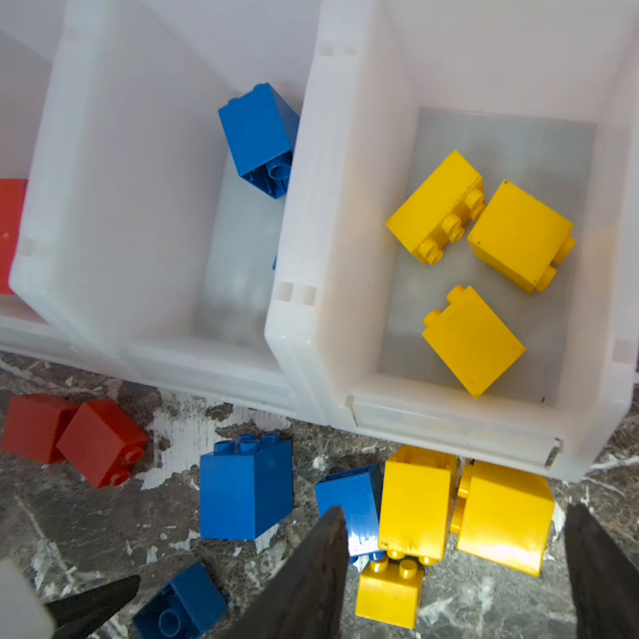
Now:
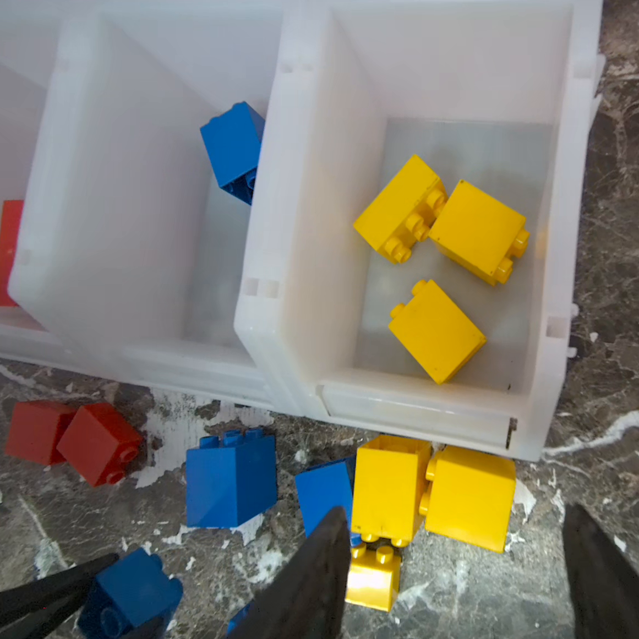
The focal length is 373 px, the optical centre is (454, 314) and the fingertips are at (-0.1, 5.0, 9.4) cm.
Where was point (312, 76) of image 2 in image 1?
[355, 61]
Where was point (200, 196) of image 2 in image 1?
[213, 184]
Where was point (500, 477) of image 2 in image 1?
[538, 498]
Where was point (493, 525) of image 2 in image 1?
[529, 546]
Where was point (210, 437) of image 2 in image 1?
[225, 442]
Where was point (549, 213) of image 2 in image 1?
[614, 223]
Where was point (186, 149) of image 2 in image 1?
[201, 133]
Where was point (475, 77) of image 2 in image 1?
[525, 70]
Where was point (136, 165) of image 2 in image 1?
[149, 149]
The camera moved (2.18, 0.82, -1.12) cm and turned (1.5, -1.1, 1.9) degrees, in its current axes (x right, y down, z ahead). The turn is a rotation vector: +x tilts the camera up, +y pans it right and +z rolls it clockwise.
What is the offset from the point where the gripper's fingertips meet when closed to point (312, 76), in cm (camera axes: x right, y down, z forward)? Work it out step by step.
Same point in image 1: (355, 61)
Lens distortion: small
Without the rotation = (355, 61) rotated by (-1.5, 1.1, -1.9) degrees = (356, 79)
Shift in x = 356 − 312 = 44 px
Pixels from centre = 356 − 454 = -98 px
Depth = (focal length × move right − pixels from centre × move ahead) ÷ shift = (373 × 2.18 − (-98) × (-1.12)) ÷ 44 = (813.14 − 109.76) ÷ 44 = 703.38 ÷ 44 = 16.0 cm
Right of the camera ≈ -6.1 cm
Down from the camera ≈ -9.6 cm
From the fingertips = (right, down, depth) − fingertips = (-6.1, -9.6, 16.0) − (-0.1, 5.0, 9.4) = (-6.0, -14.6, 6.6) cm
Between the fingers? no
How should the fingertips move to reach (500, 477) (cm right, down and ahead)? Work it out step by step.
Same point in image 1: (538, 498)
Lens distortion: small
Without the rotation = (538, 498) rotated by (-1.5, 1.1, -1.9) degrees = (553, 508)
Shift in x = 553 − 500 = 53 px
Pixels from centre = 553 − 454 = 99 px
Depth = (focal length × move right − pixels from centre × move ahead) ÷ shift = (373 × 2.18 − 99 × (-1.12)) ÷ 53 = (813.14 − (-110.88)) ÷ 53 = 924.02 ÷ 53 = 17.4 cm
Right of the camera ≈ 2.2 cm
Down from the camera ≈ 7.1 cm
From the fingertips = (right, down, depth) − fingertips = (2.2, 7.1, 17.4) − (-0.1, 5.0, 9.4) = (2.3, 2.1, 8.0) cm
Between the fingers? no
